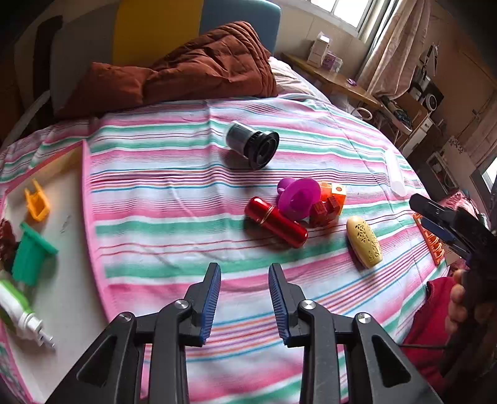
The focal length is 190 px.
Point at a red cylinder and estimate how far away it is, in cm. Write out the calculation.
Position in the image: (275, 221)
Endpoints: (247, 203), (305, 241)
Size in pixels = sqrt((305 - 247)^2 + (241 - 203)^2) = 69 px
Real size: about 7.2 cm
Distance from the camera = focal length * real size / size in pixels = 190 * 7.2 / 69 = 19.8 cm
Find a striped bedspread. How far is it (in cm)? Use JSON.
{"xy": [174, 199], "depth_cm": 19.9}
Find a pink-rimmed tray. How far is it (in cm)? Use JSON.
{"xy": [85, 199], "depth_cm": 13.9}
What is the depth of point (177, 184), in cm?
21.1
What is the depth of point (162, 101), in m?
0.292
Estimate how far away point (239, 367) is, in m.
0.125
